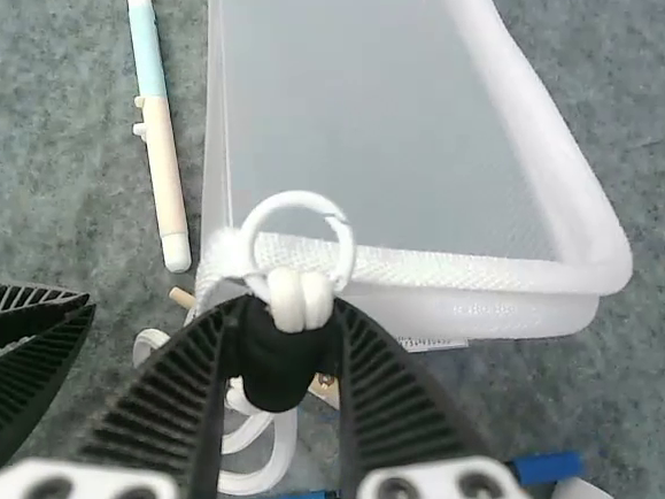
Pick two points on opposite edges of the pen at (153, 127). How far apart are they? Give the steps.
Physical size ≈ 2.0 cm
Opposite edges: (133, 131), (172, 125)
Size in the image = sqrt((172 - 133)^2 + (131 - 125)^2) = 39 px
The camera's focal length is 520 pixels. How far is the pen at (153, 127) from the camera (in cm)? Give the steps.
Distance = focal length * physical size / size in the image = 520 * 2.0 / 39 = 26.7 cm
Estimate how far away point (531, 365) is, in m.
0.25
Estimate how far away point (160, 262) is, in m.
0.26
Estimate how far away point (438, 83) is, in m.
0.29
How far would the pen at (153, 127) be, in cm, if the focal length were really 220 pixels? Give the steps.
Distance = focal length * physical size / size in the image = 220 * 2.0 / 39 = 11.3 cm
